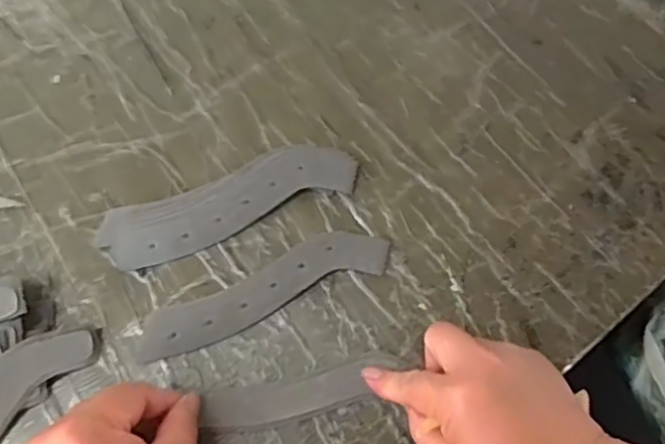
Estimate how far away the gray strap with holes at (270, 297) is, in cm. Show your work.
Edge pixels: (137, 348), (389, 242)
True size ≈ 17.9 cm
Apparent size = sqrt((389 - 137)^2 + (348 - 242)^2) = 273 px
Focal length ≈ 620 px
Distance from the camera = focal length * true size / apparent size = 620 * 17.9 / 273 = 40.7 cm
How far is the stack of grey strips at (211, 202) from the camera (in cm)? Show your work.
Edge pixels: (98, 247), (350, 155)
True size ≈ 18.5 cm
Apparent size = sqrt((350 - 98)^2 + (247 - 155)^2) = 268 px
Distance from the camera = focal length * true size / apparent size = 620 * 18.5 / 268 = 42.8 cm
